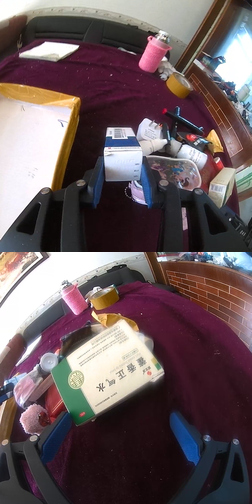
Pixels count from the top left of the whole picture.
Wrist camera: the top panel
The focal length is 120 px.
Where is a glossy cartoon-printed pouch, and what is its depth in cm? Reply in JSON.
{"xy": [175, 170], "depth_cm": 15.1}
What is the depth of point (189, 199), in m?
0.06
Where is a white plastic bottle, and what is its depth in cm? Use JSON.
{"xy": [193, 154], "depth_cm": 17.5}
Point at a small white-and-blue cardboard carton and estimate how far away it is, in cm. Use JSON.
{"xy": [123, 154], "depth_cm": 10.5}
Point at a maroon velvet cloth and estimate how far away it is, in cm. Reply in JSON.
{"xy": [101, 83], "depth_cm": 28.0}
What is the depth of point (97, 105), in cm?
23.1
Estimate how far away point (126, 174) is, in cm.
11.0
